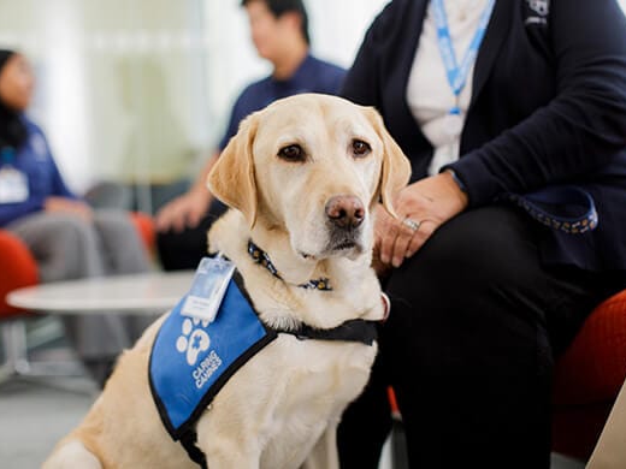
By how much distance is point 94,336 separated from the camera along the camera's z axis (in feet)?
11.3

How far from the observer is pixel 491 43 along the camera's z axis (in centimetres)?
148

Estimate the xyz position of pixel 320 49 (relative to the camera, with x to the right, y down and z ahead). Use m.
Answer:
(0.05, -1.29, 5.24)

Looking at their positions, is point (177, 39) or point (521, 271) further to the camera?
point (177, 39)

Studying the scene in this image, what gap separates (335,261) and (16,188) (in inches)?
116

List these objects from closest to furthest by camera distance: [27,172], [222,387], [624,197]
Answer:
1. [222,387]
2. [624,197]
3. [27,172]

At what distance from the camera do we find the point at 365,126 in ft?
4.14

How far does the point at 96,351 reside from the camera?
136 inches

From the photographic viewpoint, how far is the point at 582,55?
55.6 inches

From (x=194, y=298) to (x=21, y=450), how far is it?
1612mm

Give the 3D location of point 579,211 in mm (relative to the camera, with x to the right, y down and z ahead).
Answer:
(476, -42, 1345)

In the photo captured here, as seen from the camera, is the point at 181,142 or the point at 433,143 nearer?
the point at 433,143

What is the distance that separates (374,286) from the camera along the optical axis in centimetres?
131

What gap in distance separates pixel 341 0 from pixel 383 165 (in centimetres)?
411

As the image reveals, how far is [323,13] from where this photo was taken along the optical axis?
523cm

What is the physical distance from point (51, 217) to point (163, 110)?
7.52 ft

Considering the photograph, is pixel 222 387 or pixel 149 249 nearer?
pixel 222 387

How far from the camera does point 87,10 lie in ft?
18.3

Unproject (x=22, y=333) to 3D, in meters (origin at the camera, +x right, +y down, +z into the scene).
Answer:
(-1.63, 0.56, 4.22)

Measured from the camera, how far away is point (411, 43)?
5.22 ft

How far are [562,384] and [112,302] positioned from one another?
154cm

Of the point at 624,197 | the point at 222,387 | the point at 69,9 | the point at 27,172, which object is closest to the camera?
the point at 222,387

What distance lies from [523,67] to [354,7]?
3816 mm
